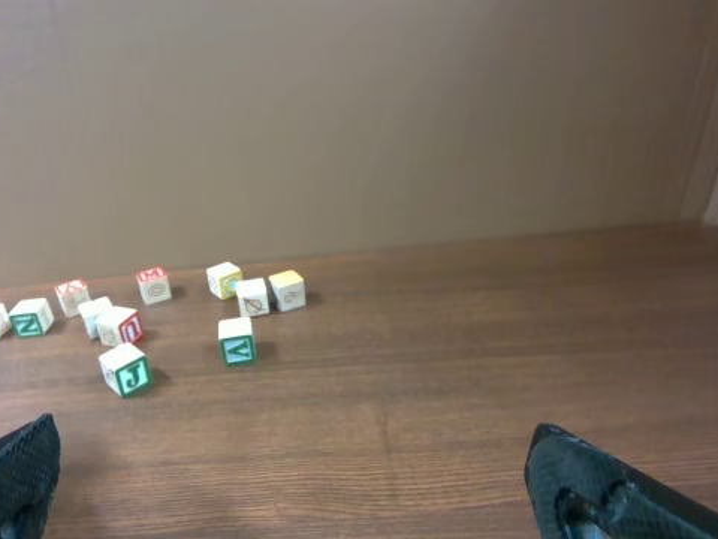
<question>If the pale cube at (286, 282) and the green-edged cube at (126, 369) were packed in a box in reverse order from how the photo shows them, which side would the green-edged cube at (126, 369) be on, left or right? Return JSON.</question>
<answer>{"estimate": "right"}</answer>
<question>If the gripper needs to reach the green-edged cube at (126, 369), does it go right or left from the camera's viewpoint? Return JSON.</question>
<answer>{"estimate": "left"}</answer>
